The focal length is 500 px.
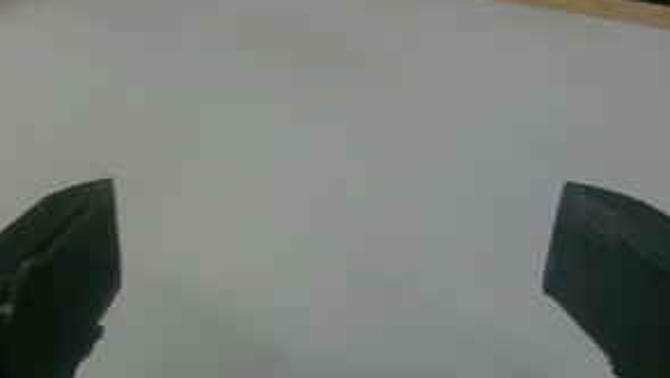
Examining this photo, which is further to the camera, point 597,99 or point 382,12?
point 382,12

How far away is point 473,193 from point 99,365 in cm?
17.1

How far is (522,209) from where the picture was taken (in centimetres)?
22.9

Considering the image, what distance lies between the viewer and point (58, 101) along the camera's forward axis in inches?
11.00

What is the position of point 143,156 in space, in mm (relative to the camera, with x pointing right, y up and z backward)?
(-98, 16, -247)

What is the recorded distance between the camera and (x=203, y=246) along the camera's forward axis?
0.677 feet

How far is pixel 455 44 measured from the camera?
0.340 metres

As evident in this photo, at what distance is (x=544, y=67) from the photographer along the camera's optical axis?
32.1 cm

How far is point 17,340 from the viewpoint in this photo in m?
0.057

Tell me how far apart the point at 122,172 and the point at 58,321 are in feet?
0.610

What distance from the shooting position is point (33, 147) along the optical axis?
0.249m

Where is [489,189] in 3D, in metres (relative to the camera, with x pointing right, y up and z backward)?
(0.071, 0.000, -0.239)

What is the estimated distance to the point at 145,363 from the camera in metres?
0.168

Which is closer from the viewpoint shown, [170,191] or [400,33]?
[170,191]

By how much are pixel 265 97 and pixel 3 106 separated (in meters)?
0.156

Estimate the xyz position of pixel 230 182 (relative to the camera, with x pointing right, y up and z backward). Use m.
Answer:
(-0.050, 0.003, -0.235)

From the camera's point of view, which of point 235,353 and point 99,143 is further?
point 99,143

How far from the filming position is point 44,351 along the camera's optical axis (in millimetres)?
62

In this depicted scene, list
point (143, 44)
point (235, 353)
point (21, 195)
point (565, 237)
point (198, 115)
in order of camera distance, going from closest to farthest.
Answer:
point (565, 237) < point (235, 353) < point (21, 195) < point (198, 115) < point (143, 44)

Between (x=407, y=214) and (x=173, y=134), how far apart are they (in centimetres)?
13.0

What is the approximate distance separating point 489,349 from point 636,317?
111 millimetres

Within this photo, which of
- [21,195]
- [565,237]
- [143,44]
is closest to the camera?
[565,237]

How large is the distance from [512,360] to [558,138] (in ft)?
0.443
